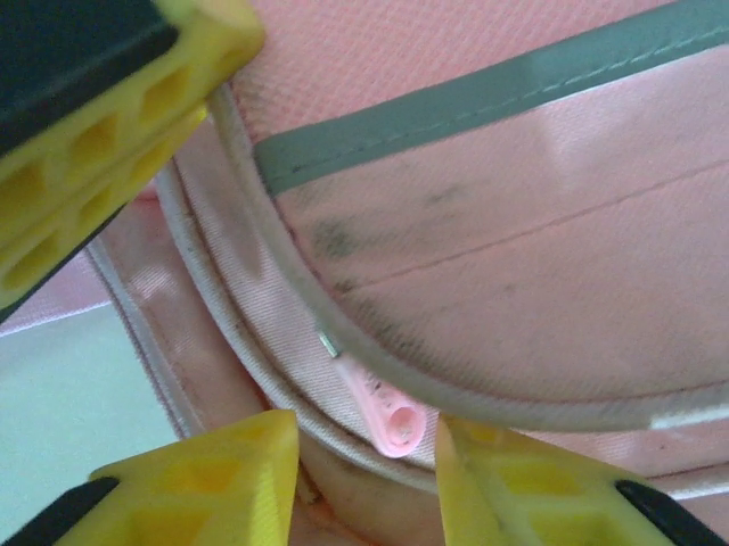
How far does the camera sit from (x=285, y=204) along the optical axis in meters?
0.08

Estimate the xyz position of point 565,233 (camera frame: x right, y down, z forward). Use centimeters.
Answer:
(3.8, -0.7, 8.3)

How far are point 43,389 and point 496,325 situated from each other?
171mm

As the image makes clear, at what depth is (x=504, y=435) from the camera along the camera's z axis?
7.9 centimetres

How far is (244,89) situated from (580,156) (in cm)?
6.3

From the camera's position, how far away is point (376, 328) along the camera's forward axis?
0.283ft

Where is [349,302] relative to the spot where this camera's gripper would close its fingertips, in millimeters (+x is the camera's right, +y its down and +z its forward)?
(-4, -28, -7)

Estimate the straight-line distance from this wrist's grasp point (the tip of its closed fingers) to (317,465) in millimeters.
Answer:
29

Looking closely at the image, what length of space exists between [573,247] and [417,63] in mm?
45

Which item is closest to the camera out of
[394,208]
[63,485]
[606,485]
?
[606,485]

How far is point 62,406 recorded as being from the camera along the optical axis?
16.6 cm

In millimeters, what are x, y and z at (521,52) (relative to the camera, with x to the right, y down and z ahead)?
(29, -39, 80)

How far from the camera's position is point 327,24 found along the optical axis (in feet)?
0.27

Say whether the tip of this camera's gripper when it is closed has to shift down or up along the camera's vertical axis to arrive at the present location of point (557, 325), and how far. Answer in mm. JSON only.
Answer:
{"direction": "up", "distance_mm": 24}

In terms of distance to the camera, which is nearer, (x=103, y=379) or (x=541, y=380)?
(x=541, y=380)

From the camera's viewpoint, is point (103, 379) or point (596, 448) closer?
point (596, 448)

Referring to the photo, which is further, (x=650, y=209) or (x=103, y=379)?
(x=103, y=379)

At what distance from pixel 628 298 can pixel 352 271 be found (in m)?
0.05

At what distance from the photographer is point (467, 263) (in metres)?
0.09

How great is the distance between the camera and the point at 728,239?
80 millimetres

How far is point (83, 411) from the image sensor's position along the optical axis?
0.545 feet

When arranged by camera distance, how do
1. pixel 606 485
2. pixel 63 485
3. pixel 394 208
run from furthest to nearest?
pixel 63 485 → pixel 394 208 → pixel 606 485

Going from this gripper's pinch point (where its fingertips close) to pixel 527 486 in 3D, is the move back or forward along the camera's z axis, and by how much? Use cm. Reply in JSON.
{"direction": "back", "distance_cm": 2.5}

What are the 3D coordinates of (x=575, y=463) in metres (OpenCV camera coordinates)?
(0.034, 0.030, 0.069)

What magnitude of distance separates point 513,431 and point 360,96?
67 mm

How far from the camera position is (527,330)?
0.274 feet

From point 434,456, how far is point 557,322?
0.146ft
